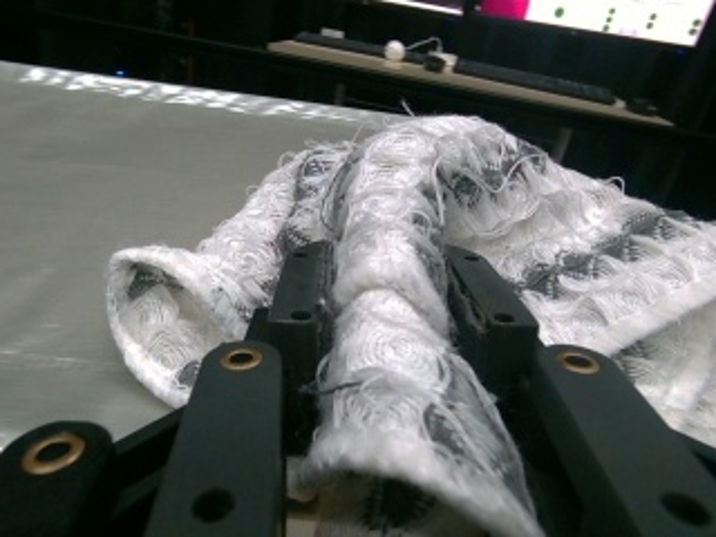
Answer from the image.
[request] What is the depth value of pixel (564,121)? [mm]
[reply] 1153 mm.
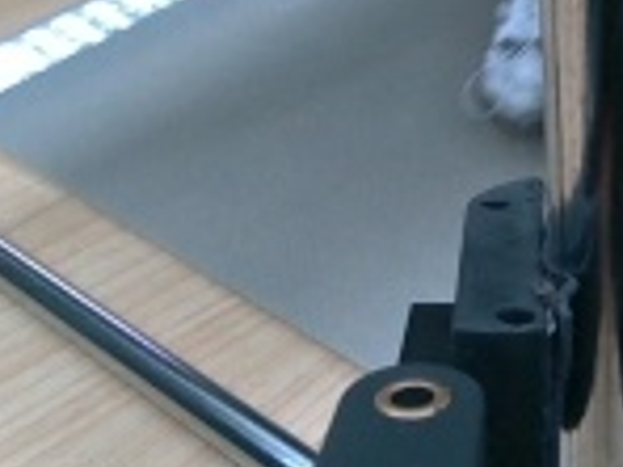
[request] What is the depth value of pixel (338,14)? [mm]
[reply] 321 mm.
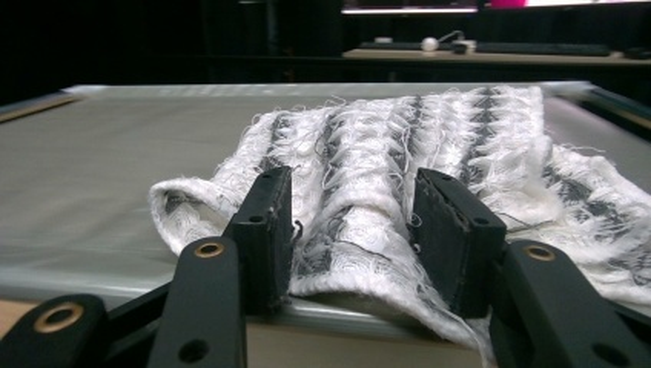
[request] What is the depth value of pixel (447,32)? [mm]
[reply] 1487 mm.
